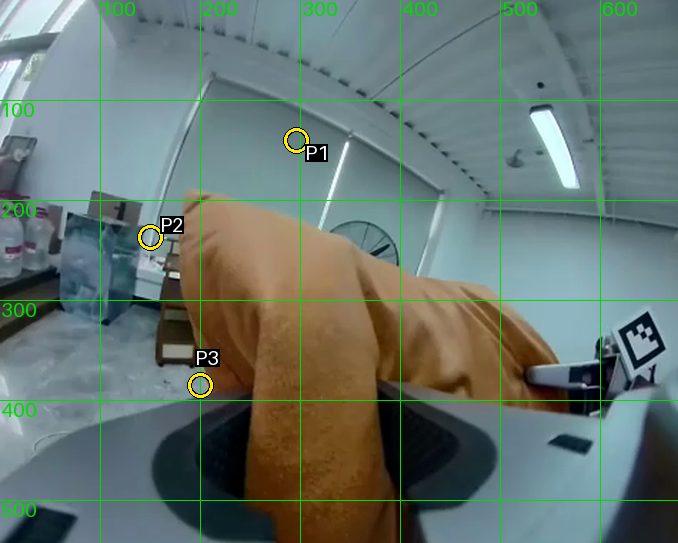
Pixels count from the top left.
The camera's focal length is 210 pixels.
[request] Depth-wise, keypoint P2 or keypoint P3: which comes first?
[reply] Keypoint P3, it seems.
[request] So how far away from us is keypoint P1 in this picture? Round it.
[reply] Close to 7 feet.
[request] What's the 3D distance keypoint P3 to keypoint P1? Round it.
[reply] Around 8 feet.
